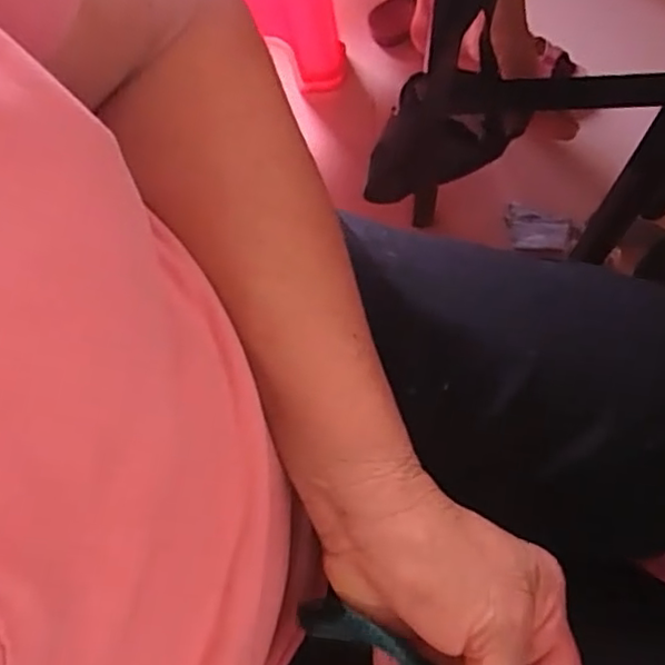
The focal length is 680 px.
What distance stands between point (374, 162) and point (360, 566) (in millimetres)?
682

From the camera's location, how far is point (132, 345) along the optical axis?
7.80 inches

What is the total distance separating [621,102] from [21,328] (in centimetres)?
76.8

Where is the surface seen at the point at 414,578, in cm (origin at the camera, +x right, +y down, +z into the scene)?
(3.0, 9.2, 24.8)

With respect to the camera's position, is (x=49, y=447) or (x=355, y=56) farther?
(x=355, y=56)

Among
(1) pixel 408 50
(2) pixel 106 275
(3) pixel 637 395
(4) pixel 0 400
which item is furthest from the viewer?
(1) pixel 408 50

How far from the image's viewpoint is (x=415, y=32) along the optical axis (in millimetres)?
1151

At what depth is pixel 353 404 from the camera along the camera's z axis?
0.268 m

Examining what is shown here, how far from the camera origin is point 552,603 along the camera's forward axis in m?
0.263

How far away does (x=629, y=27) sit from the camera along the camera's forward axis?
120.3 centimetres

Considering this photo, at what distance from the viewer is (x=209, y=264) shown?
274mm

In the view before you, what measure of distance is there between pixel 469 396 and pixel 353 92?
899 millimetres

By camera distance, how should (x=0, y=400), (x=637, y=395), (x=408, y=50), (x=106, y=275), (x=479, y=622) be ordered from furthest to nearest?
(x=408, y=50), (x=637, y=395), (x=479, y=622), (x=106, y=275), (x=0, y=400)

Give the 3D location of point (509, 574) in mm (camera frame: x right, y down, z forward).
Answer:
(68, 93, 254)

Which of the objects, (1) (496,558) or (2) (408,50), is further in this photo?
(2) (408,50)

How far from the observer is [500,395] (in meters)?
0.353

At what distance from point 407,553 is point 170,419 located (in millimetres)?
102

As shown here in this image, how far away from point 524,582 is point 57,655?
16.7 cm

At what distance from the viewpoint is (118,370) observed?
0.191m

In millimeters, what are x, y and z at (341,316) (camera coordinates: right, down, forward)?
(4, -6, 276)

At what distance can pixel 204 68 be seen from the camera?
10.89 inches

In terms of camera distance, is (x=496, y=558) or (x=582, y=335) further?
(x=582, y=335)

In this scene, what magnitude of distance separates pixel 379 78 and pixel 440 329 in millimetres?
940
